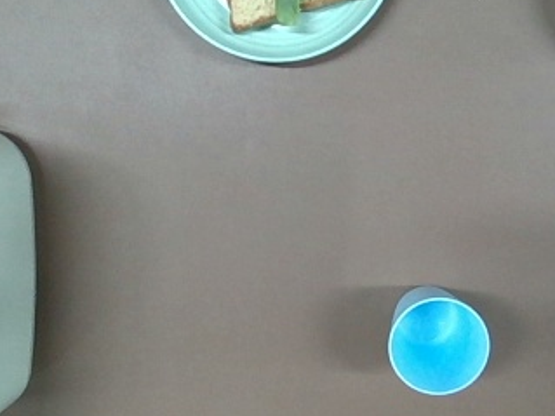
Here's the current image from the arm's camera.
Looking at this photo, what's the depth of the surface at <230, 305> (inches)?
Maybe 23.8 inches.
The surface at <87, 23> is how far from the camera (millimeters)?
589 millimeters or so.
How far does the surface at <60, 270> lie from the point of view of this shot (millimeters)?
618 millimeters or so.
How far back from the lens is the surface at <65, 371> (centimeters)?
About 62.9 centimeters.
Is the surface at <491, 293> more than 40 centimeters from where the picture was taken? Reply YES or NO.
YES
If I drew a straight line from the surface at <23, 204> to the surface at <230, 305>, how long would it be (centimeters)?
Somewhere around 19.3 centimeters.
